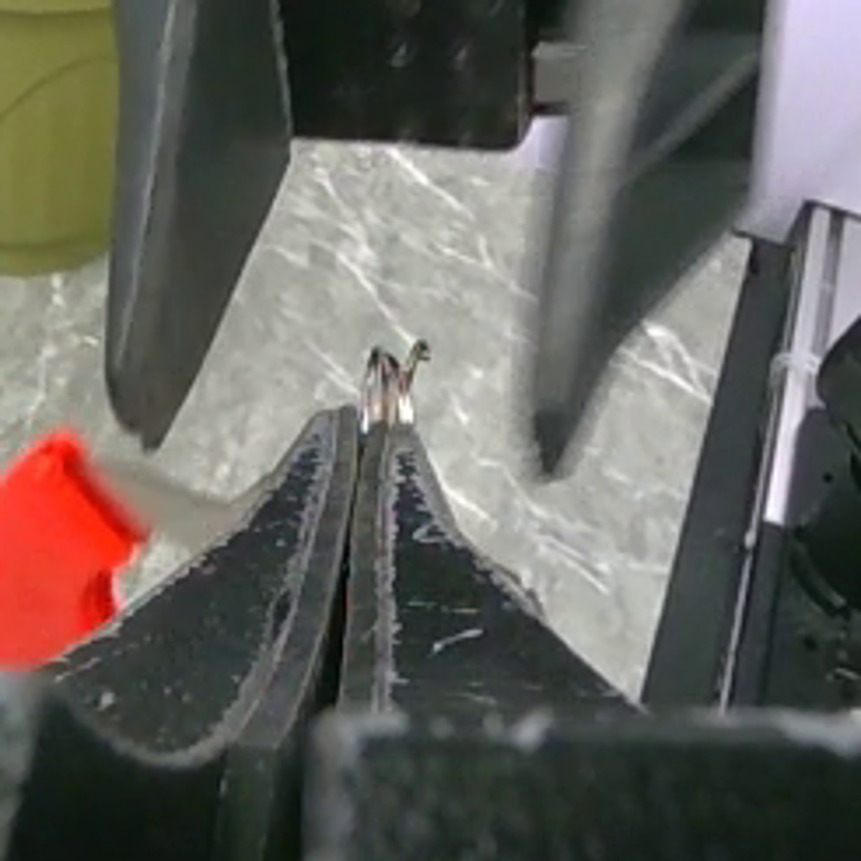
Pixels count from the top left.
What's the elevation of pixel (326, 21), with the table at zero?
About 13.2 inches
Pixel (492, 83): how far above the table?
About 13.1 inches
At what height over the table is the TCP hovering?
About 13.1 inches
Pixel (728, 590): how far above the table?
About 0.0 inches
